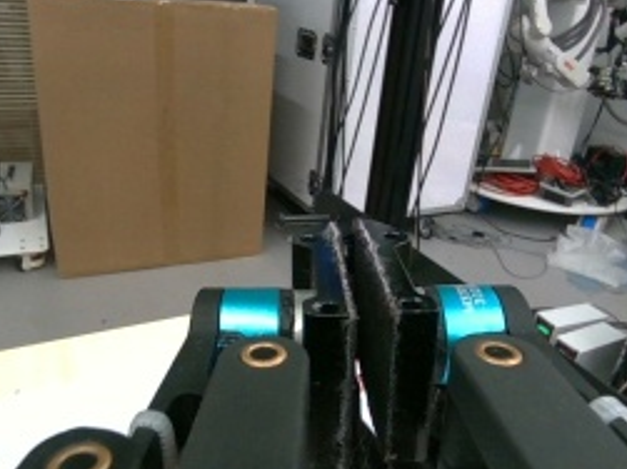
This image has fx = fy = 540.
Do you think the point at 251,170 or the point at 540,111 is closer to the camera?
The point at 251,170
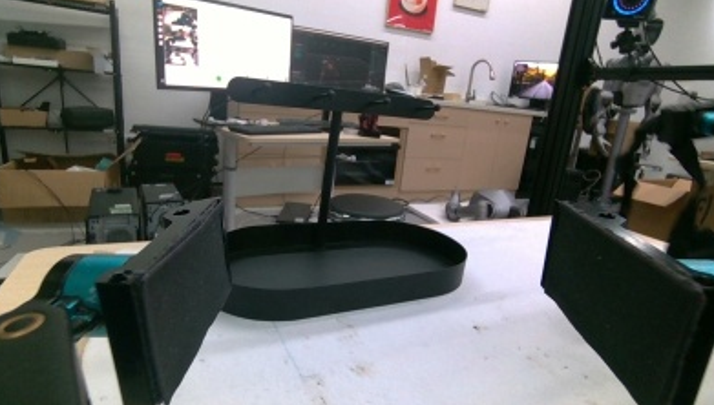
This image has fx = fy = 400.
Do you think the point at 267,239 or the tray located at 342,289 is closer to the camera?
The tray located at 342,289
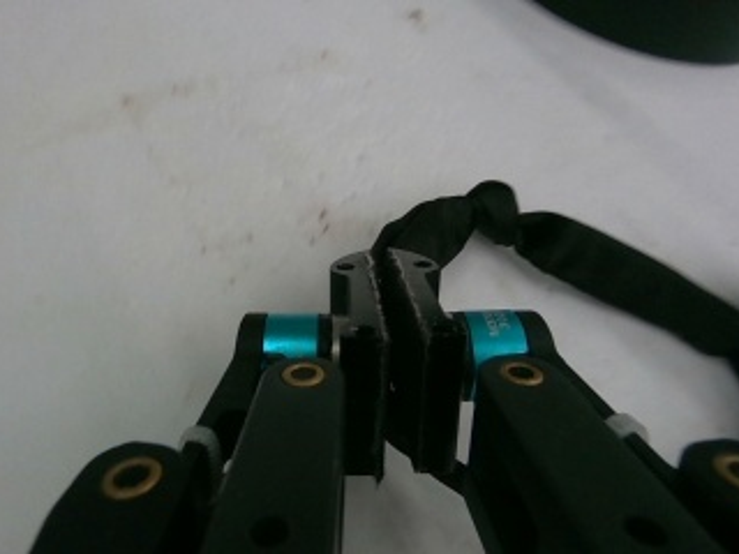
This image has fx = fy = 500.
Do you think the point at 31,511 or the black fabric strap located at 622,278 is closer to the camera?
The point at 31,511
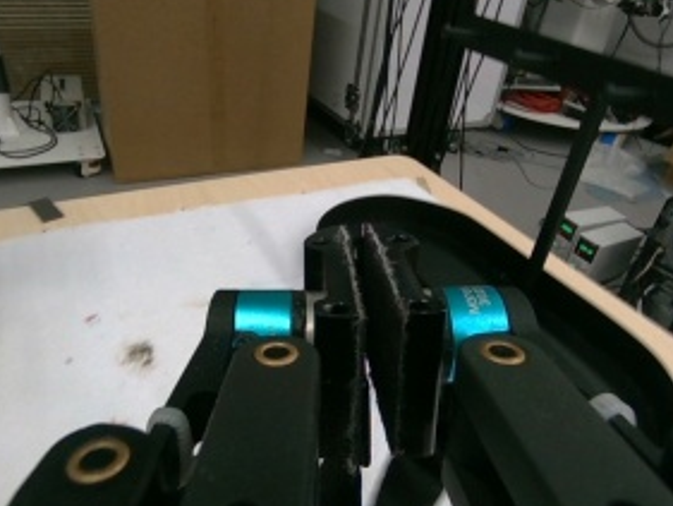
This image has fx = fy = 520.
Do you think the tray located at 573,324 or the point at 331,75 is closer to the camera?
The tray located at 573,324
